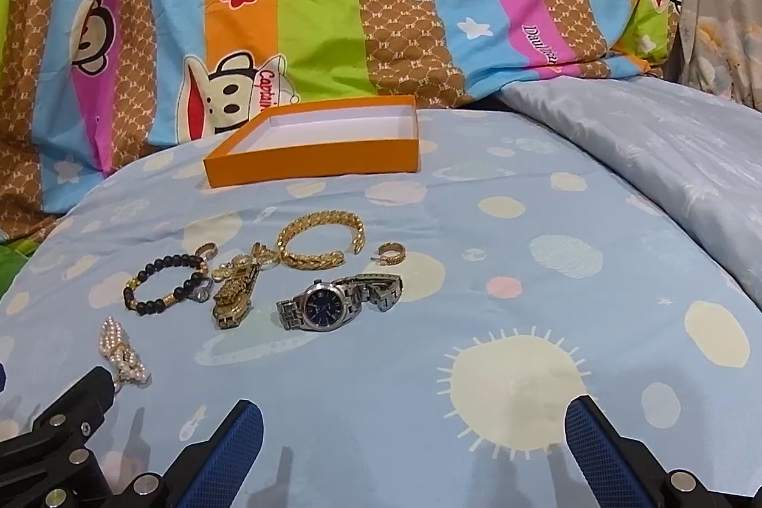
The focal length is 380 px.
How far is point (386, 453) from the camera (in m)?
0.138
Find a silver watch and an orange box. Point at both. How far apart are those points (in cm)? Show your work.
Silver watch: at (329, 304), depth ~ 18.4 cm
Orange box: at (255, 153), depth ~ 30.3 cm
Offset in the image plane ~ 17.0 cm
Depth offset = 30.3 - 18.4 = 11.9 cm
Straight-line distance = sqrt(offset in the image plane**2 + depth offset**2) = sqrt(17.0**2 + 11.9**2) = 20.8 cm
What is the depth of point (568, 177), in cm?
32.0
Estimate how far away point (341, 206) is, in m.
0.276
